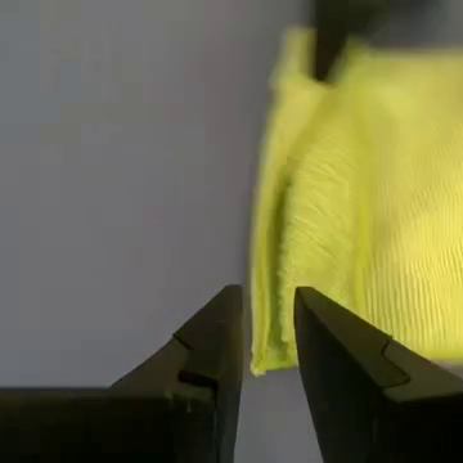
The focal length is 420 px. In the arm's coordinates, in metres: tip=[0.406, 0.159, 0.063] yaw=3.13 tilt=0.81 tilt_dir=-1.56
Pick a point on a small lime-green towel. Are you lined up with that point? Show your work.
Small lime-green towel: at (446, 193)
Spot straight below the gripper: (255, 345)
Offset right in the picture ~ 0.087 m
Offset up in the picture ~ 0.066 m
Picture right, in the arm's axes = (cos(yaw), sin(yaw)) = (cos(3.13), sin(3.13)) = (-1.000, 0.012)
Picture up, in the arm's axes = (-sin(yaw), cos(yaw)) = (-0.012, -1.000)
Move = offset right * picture right + offset up * picture up = 0.087 * (-1.000, 0.012) + 0.066 * (-0.012, -1.000) = (-0.088, -0.065) m
New position = tip + move = (0.406, 0.159) + (-0.088, -0.065) = (0.318, 0.094) m
Distance to move = sqrt((-0.088)**2 + (-0.065)**2) = 0.109 m
Lined up (within 0.02 m)? 0.109 >= 0.02, so no
